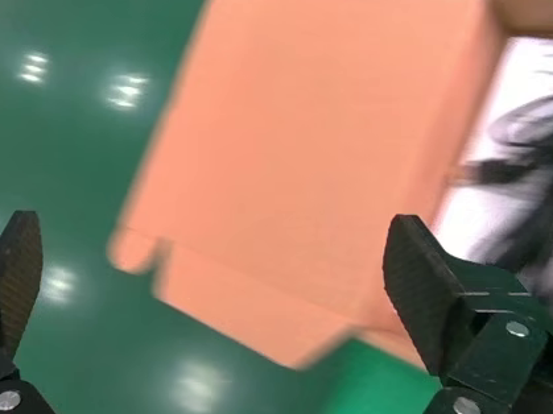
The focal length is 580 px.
**Question:** Which is at less depth: the surface at x=275, y=373 or the surface at x=127, y=278?
**Answer:** The surface at x=275, y=373.

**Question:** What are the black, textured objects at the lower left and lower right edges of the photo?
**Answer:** The gripper's fingers

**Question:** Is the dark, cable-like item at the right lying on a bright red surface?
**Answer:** No, the surface is whitish.

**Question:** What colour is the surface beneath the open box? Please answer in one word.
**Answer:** Green

